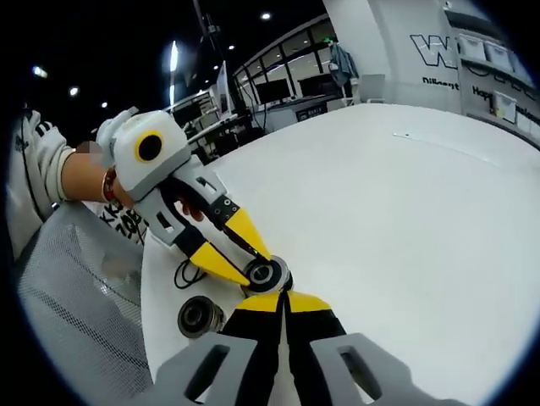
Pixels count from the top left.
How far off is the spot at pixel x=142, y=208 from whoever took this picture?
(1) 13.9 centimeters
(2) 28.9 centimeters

1

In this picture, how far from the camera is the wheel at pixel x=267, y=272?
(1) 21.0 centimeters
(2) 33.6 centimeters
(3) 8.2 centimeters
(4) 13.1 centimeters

4

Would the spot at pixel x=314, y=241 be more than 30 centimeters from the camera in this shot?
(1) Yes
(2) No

2

